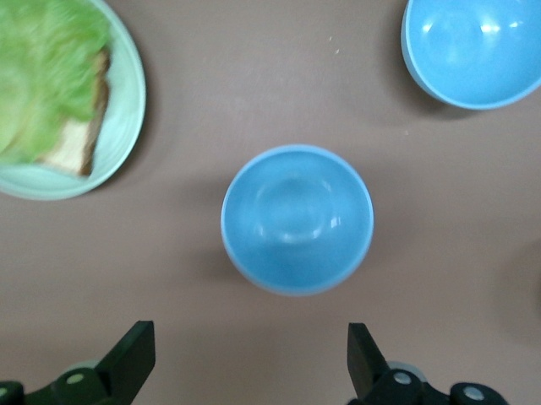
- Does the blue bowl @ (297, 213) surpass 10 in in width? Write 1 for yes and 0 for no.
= 0
